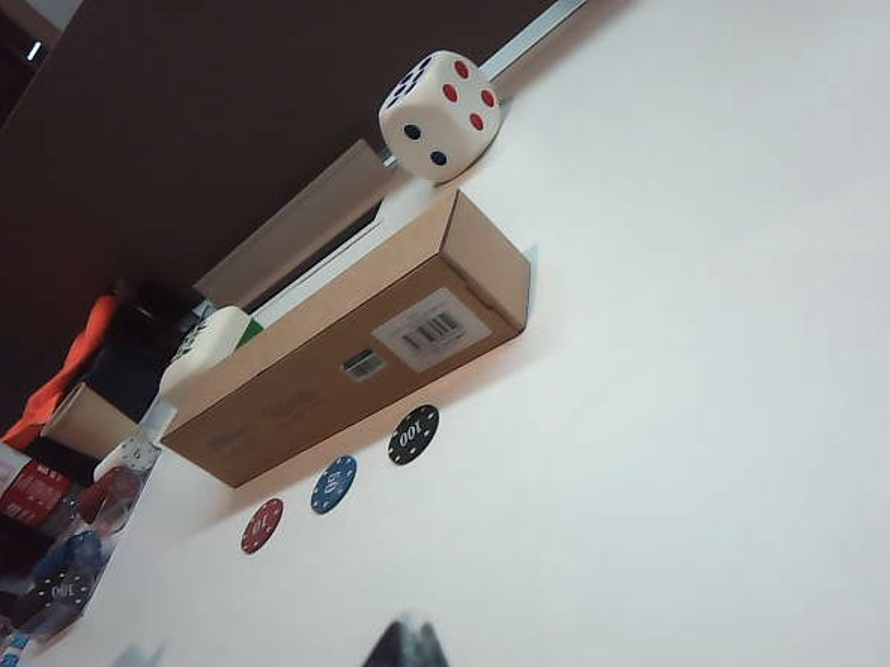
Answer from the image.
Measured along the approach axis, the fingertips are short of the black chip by 24.2 centimeters.
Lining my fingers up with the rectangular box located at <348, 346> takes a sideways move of 7.2 centimeters to the left.
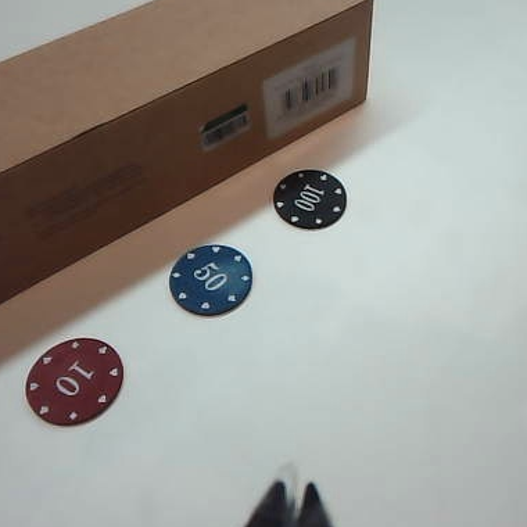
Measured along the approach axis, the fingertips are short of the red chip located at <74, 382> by 14.2 centimeters.
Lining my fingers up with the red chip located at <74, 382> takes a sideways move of 11.0 centimeters to the left.
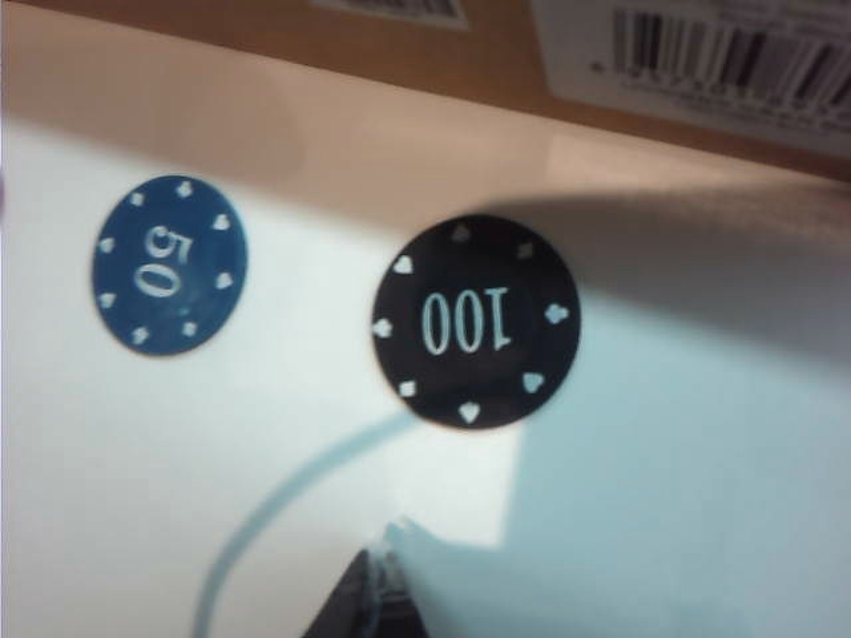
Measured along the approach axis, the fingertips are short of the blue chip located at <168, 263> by 5.4 centimeters.
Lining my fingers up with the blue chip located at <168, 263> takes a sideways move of 4.9 centimeters to the left.
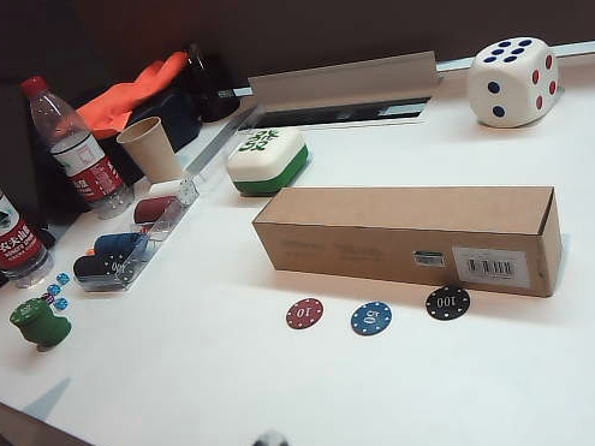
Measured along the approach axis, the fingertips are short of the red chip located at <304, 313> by 35.4 centimeters.
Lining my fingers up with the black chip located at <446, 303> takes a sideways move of 11.2 centimeters to the right.
